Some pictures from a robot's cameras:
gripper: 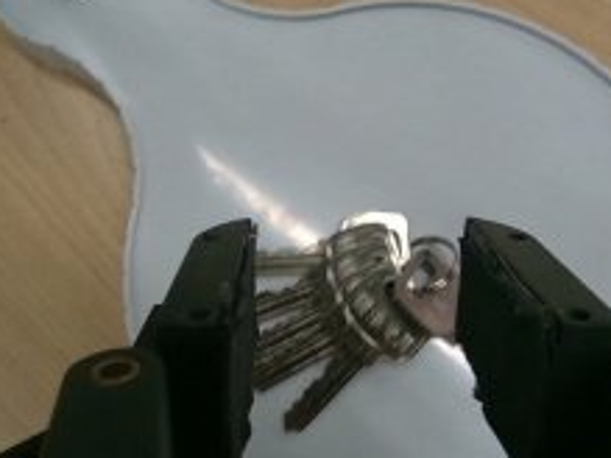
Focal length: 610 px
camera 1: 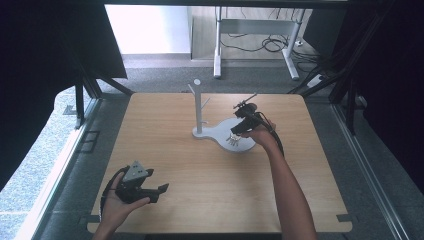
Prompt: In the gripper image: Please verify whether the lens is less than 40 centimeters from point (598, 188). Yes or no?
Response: Yes.

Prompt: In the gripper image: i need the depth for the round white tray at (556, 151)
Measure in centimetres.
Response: Somewhere near 18.5 centimeters.

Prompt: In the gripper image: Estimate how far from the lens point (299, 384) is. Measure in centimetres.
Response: About 16.8 centimeters from the camera.

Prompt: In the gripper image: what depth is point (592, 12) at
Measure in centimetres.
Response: Estimated at 20.7 centimeters.

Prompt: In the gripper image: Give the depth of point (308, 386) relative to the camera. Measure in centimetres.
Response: Roughly 16.8 centimeters.

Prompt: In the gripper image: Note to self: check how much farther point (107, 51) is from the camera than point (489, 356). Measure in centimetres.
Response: Approximately 10.2 centimeters.

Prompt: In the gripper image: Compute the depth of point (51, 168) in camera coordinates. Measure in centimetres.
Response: Roughly 19.5 centimeters from the viewpoint.

